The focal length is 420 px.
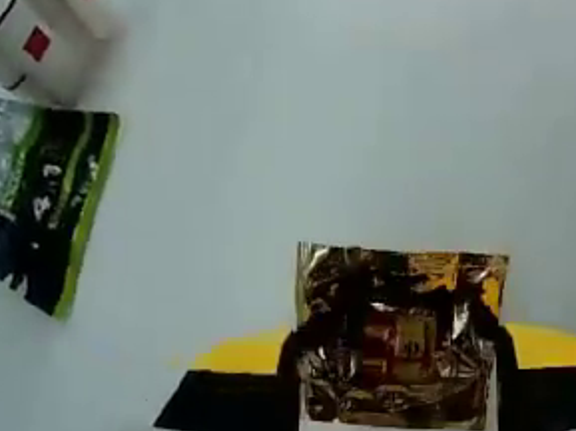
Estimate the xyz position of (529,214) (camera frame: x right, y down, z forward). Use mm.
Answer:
(96, 2, 150)

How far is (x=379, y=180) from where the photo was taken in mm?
173

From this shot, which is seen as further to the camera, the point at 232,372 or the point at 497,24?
the point at 497,24

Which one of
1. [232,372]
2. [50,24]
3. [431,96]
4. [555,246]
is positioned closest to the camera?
[232,372]

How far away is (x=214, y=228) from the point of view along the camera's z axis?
18.9 centimetres

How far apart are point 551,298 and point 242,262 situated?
0.127 meters

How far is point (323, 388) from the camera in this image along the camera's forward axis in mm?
138

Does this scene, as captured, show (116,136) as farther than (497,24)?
Yes

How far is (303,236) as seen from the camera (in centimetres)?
17.6

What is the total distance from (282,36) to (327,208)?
9.9cm

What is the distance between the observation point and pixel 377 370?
0.432 feet

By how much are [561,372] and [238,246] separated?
0.451ft

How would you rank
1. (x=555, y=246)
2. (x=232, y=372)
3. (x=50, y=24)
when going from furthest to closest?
(x=50, y=24) > (x=555, y=246) > (x=232, y=372)

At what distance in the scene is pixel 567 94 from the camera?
0.514ft

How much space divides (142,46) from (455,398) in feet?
0.813

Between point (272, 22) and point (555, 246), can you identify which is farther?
point (272, 22)

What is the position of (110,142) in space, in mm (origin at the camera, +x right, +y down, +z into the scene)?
(-101, -36, 220)

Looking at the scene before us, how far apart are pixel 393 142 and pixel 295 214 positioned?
5.2 cm

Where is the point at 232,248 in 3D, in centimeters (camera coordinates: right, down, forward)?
(-2.5, 1.5, 18.4)

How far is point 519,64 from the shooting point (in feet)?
0.549

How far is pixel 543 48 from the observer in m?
0.166

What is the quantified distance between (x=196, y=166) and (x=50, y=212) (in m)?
0.100

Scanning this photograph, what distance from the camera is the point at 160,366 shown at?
17.8 cm
